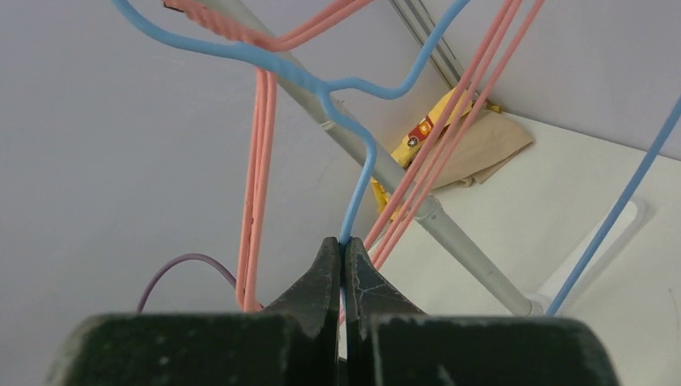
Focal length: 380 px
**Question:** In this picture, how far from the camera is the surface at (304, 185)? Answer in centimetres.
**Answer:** About 71.6 cm.

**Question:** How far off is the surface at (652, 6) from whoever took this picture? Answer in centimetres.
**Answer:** About 33.8 cm.

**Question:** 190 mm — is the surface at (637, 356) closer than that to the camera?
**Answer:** No.

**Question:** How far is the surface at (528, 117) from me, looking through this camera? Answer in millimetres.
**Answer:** About 658 mm.

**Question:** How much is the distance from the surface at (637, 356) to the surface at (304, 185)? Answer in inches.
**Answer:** About 21.0 in.

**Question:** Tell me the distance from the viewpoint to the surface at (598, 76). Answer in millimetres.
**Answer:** About 453 mm.

